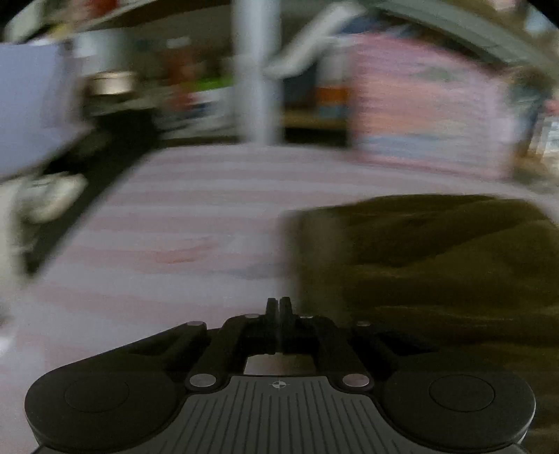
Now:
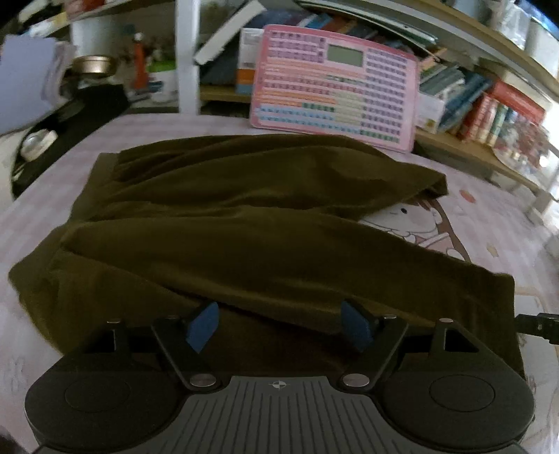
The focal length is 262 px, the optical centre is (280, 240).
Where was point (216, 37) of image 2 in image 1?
[295, 44]
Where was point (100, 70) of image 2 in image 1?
[120, 91]
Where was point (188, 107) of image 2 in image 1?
[257, 135]
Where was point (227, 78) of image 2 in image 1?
[301, 98]
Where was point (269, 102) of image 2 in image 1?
[374, 132]
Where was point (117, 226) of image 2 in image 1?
hidden
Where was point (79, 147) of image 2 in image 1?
[114, 198]
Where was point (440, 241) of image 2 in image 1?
out of view
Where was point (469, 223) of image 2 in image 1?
out of view
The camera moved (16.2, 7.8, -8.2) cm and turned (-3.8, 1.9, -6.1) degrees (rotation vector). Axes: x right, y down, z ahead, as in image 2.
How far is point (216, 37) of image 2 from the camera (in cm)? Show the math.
In image 1: (295, 44)
Lens distortion: too large to triangulate
Estimated depth: about 35.5 cm
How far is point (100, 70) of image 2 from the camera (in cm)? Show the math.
In image 1: (120, 91)
Lens distortion: too large to triangulate
Estimated depth: about 43.3 cm
